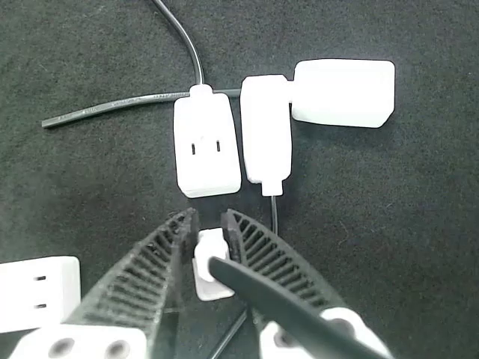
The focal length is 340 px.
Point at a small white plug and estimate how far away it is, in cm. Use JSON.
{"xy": [265, 93], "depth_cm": 15.7}
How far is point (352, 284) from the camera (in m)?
0.167
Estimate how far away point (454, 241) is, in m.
0.172
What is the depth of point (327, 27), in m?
0.198
